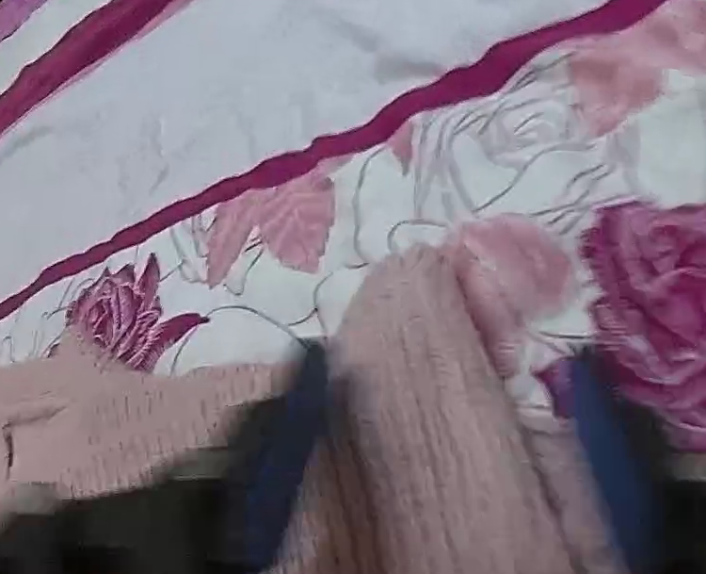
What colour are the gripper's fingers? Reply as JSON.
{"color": "blue"}
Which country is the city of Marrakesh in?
Morocco
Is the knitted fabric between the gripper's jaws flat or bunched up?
Bunched up
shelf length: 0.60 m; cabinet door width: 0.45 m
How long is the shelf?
The shelf is 0.60 m long.
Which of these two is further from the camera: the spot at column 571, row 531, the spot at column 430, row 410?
the spot at column 430, row 410
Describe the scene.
A gripper is reaching toward a ribbed knit fabric that lies on a larger cloth printed with roses and leaves. The cloth also has wavy stripes running diagonally across it. The image is somewhat blurry near the gripper.
